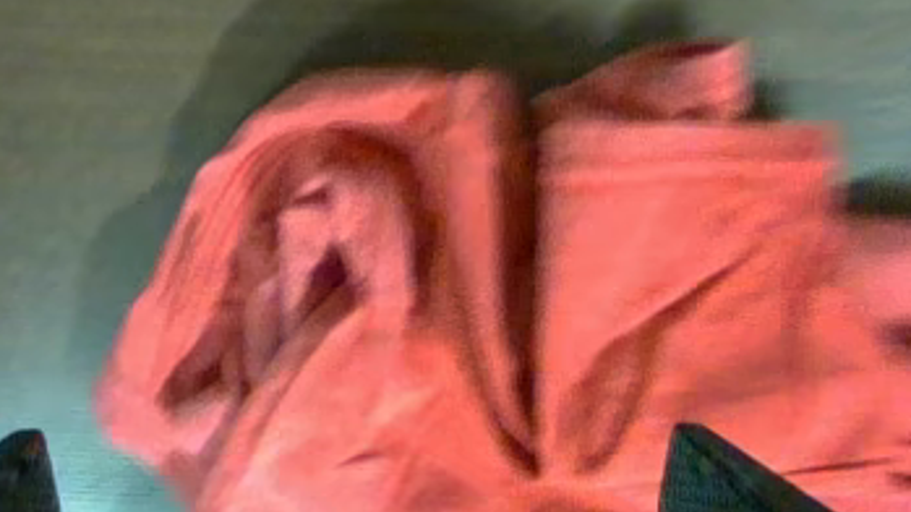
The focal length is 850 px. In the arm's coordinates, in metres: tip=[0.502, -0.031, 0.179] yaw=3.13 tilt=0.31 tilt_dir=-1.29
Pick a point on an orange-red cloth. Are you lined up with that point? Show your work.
Orange-red cloth: at (471, 288)
Spot straight below the gripper: (410, 214)
Error right in the image ≈ 0.017 m
Error up in the image ≈ -0.021 m
Image right, in the arm's axes = (cos(yaw), sin(yaw)) = (cos(3.13), sin(3.13)) = (-1.000, 0.012)
Image up, in the arm's axes = (-sin(yaw), cos(yaw)) = (-0.012, -1.000)
Move = error right * image right + error up * image up = 0.017 * (-1.000, 0.012) + (-0.021) * (-0.012, -1.000) = (-0.017, 0.021) m
New position = tip + move = (0.502, -0.031) + (-0.017, 0.021) = (0.485, -0.010) m
Length of the move = sqrt((-0.017)^2 + 0.021^2) = 0.027 m
Lined up (within 0.02 m)? 0.027 >= 0.02, so no
